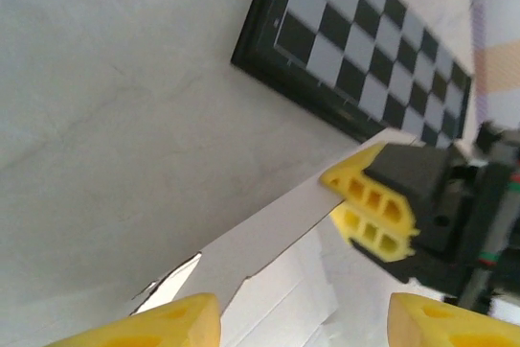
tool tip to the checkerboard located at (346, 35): 0.35 metres
